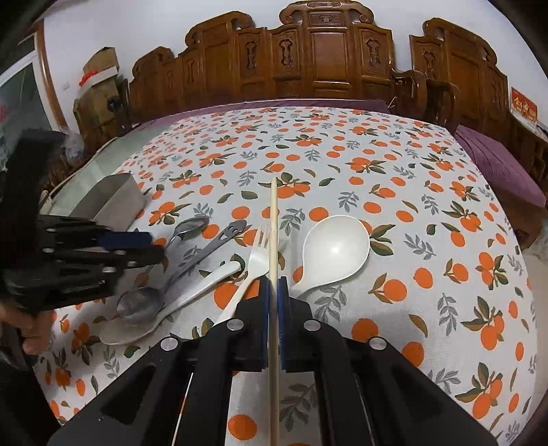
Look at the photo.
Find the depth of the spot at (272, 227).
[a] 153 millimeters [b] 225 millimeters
[a]
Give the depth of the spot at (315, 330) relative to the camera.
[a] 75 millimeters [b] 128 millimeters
[a]
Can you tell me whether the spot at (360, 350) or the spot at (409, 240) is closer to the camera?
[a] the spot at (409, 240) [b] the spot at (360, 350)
[b]
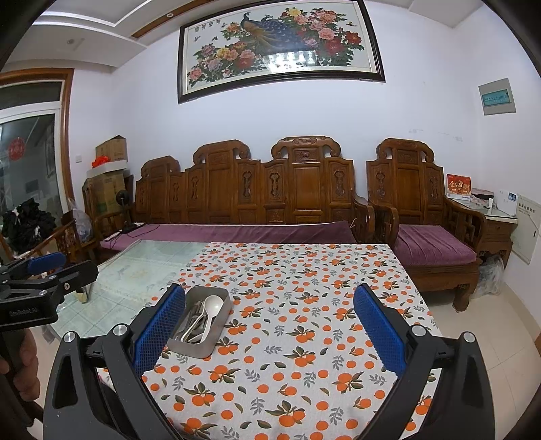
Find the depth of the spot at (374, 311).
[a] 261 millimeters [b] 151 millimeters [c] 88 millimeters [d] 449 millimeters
[c]
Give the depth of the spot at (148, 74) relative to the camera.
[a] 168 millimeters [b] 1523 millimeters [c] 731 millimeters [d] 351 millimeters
[b]
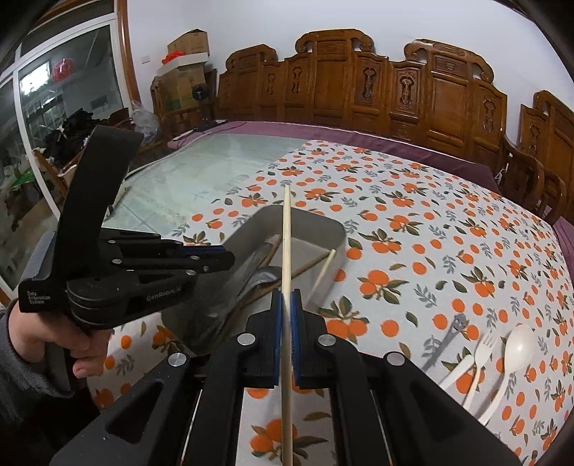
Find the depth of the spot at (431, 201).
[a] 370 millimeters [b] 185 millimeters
[a]
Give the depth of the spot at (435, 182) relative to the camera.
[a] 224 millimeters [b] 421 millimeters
[b]
